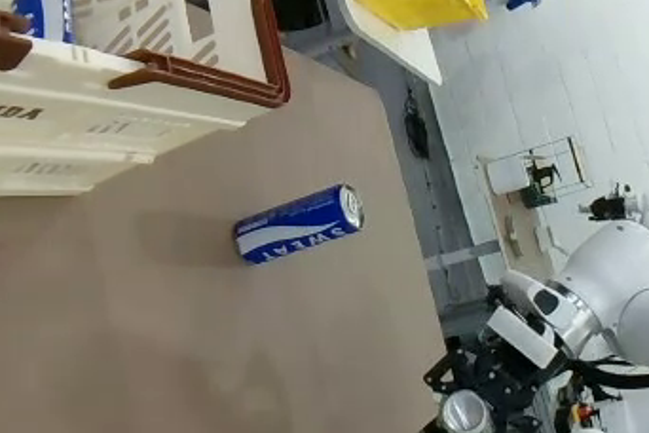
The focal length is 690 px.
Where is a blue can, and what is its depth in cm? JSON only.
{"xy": [295, 226], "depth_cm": 69.9}
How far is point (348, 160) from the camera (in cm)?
111.2
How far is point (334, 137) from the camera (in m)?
1.08
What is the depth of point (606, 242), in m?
0.79
